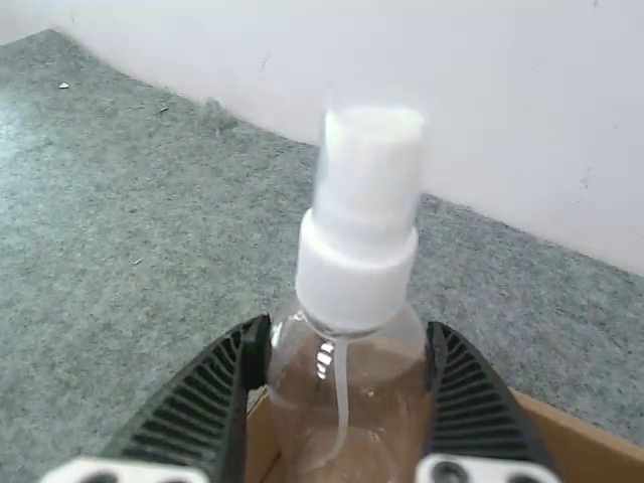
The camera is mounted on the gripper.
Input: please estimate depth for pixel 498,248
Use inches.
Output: 10.7
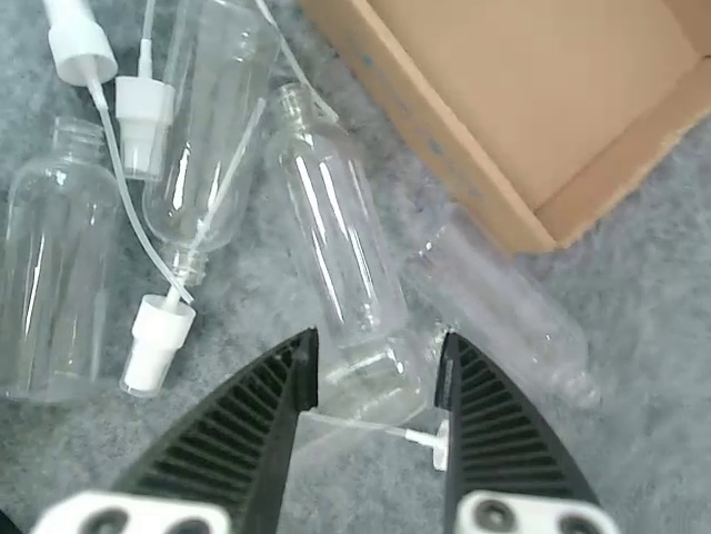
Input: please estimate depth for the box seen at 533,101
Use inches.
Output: 10.1
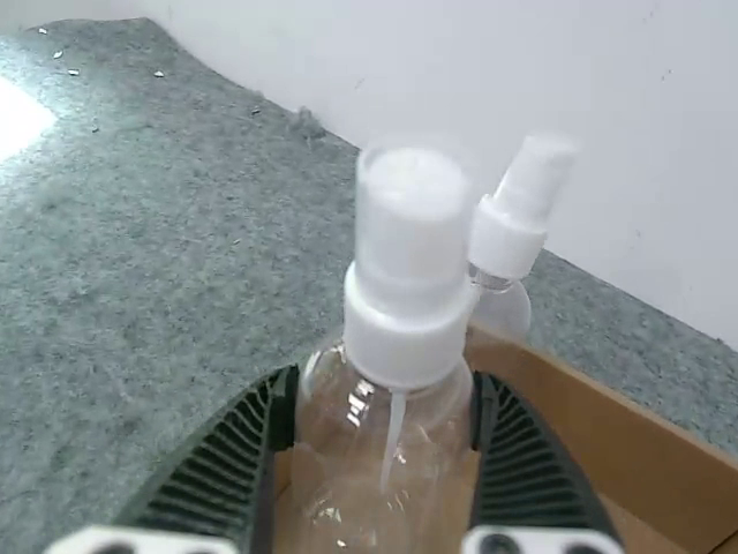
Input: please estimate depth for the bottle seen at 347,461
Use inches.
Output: 4.3
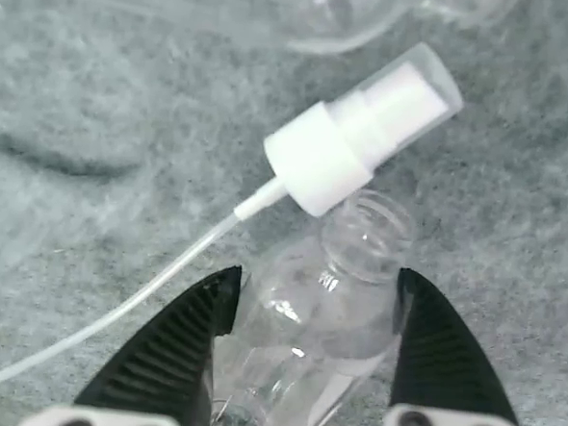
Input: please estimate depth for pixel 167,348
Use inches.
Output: 3.7
